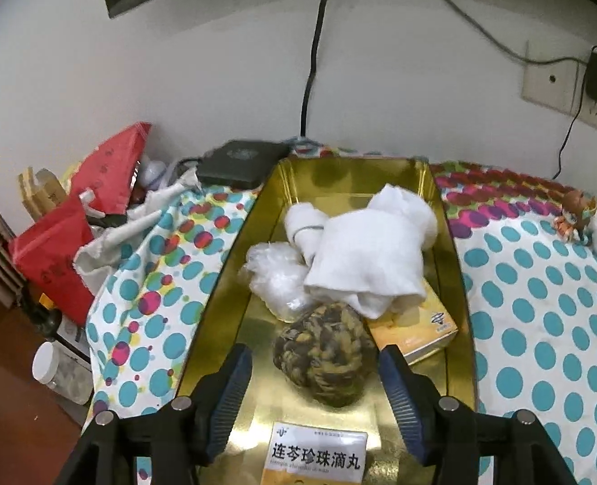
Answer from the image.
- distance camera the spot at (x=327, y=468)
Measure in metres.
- I'd estimate 0.10 metres.
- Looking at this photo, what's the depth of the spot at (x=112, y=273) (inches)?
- Close to 11 inches.
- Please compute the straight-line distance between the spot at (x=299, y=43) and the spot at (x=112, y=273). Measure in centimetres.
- Roughly 37 centimetres.
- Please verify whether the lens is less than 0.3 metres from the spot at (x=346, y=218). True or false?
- true
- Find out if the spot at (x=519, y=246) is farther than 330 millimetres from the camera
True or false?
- false
